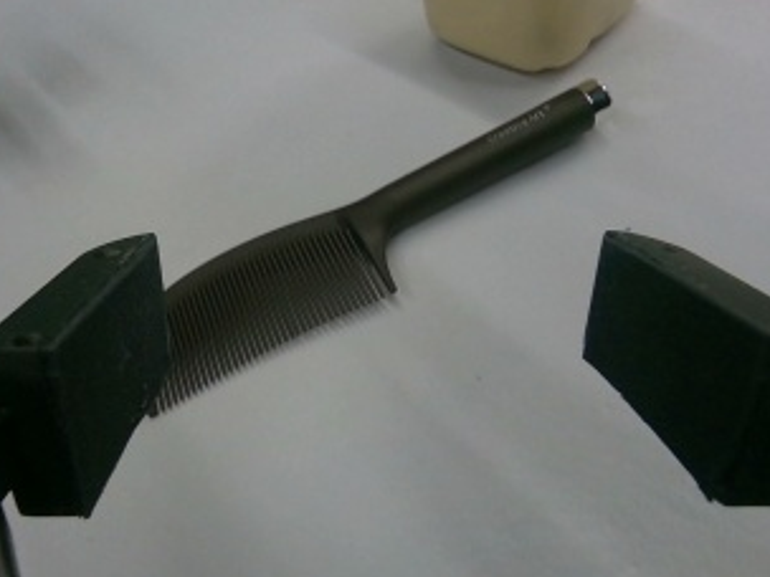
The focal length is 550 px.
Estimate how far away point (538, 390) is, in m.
0.178
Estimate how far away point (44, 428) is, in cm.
6.8
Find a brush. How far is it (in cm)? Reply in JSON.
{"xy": [305, 274], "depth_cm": 21.6}
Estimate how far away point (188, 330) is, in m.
0.218
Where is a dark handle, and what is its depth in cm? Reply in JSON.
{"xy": [515, 142], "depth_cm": 21.9}
